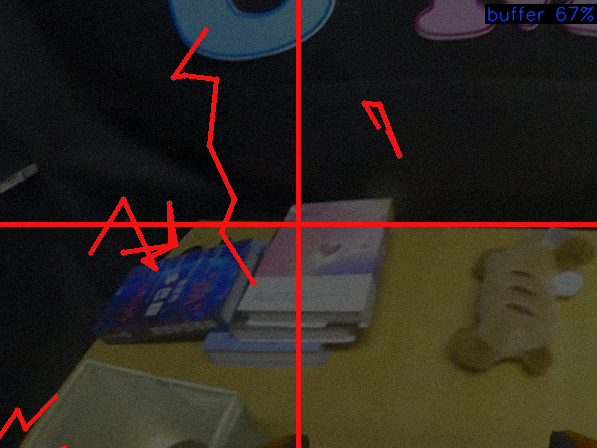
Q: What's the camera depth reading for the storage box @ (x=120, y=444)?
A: 47.3 cm
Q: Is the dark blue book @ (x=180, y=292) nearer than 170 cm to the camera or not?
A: yes
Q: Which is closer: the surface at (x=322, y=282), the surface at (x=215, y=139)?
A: the surface at (x=322, y=282)
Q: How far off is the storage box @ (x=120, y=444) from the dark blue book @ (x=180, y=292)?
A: 28.8 cm
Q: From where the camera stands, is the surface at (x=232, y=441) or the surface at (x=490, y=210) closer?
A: the surface at (x=232, y=441)
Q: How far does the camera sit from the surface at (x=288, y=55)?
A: 77.6 cm
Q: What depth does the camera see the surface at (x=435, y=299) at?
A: 64.1 cm
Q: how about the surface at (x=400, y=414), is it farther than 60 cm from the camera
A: no
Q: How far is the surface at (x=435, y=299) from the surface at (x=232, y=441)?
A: 39.4 cm
